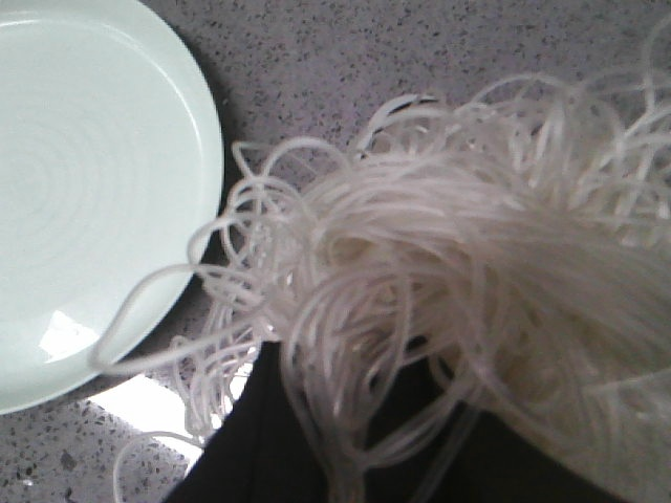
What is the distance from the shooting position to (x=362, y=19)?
23.9 centimetres

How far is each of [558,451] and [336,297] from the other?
55 millimetres

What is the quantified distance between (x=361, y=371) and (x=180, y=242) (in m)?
0.124

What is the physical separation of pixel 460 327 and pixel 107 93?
190mm

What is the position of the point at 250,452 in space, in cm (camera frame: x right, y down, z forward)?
(-1.2, 3.0, 7.4)

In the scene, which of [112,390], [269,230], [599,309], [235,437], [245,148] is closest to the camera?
[235,437]

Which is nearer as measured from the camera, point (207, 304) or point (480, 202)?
point (480, 202)

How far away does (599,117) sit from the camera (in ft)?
0.718

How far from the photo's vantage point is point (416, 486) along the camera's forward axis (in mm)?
78

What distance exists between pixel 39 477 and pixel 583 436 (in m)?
0.190

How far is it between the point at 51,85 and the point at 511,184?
0.199 metres

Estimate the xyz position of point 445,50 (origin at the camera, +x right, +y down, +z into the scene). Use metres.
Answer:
(0.051, -0.086, 0.236)

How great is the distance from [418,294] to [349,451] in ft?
0.129

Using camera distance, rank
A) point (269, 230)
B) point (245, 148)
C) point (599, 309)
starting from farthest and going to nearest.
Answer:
point (245, 148), point (269, 230), point (599, 309)

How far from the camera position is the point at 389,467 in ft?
0.262

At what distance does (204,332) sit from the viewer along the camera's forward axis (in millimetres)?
205

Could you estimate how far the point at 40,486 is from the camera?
0.194m

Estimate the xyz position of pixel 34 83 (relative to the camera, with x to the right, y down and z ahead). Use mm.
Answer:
(-130, -68, 227)

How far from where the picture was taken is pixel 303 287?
129 mm

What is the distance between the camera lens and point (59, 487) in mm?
194

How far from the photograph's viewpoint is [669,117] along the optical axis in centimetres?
22.4

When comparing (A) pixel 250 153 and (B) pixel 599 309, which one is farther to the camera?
(A) pixel 250 153
